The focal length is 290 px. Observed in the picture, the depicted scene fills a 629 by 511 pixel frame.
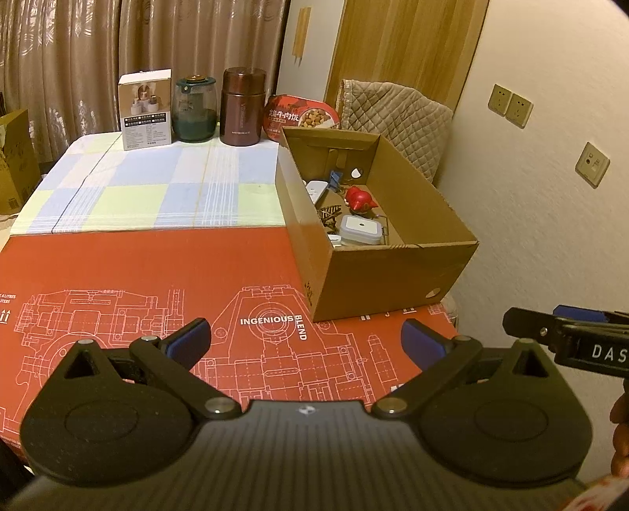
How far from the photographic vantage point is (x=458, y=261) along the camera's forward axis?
1.176ft

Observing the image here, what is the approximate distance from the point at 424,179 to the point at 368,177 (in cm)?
20.4

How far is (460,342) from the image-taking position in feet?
0.29

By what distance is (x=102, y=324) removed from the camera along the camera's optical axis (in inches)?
12.09

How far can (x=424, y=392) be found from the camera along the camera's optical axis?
0.06 meters

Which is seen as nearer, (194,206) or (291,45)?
(194,206)

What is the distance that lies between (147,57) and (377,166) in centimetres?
137.2

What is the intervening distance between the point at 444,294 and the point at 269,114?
0.61 meters

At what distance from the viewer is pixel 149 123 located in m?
0.60

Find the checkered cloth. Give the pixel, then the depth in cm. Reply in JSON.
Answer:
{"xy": [149, 189], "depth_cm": 52.6}

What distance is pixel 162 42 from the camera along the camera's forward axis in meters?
1.11

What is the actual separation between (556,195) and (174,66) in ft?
5.79

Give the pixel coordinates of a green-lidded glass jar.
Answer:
(195,108)

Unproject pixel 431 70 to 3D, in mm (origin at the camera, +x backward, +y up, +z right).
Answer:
(-775, 592, 411)

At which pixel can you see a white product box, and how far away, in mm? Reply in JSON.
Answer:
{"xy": [146, 110], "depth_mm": 576}

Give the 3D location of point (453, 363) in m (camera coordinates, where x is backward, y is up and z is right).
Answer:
(-0.075, -0.034, 0.043)

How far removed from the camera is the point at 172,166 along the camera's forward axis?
0.60 metres

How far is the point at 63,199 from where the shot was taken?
0.46 m

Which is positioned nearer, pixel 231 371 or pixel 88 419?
pixel 88 419

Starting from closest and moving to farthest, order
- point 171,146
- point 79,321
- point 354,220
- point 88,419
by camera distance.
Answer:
point 88,419
point 79,321
point 354,220
point 171,146

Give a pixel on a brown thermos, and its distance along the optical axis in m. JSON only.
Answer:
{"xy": [243, 106], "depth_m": 0.641}
